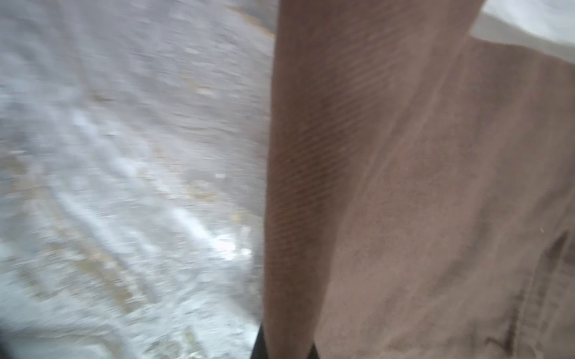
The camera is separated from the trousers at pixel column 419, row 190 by 14 cm.
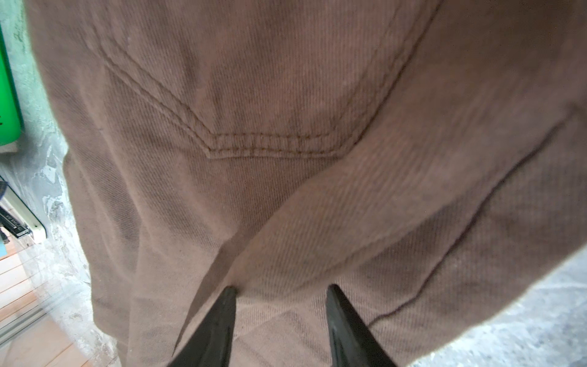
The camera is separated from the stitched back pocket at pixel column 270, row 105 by 8 cm.
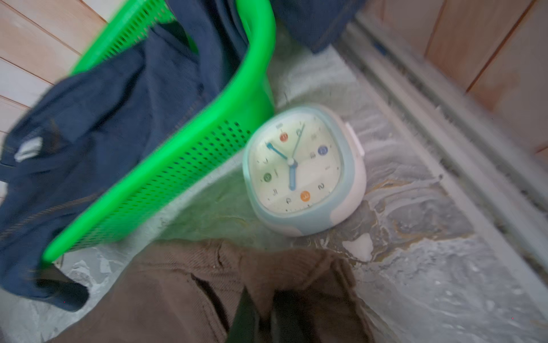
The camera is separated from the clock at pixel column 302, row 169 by 16 cm.
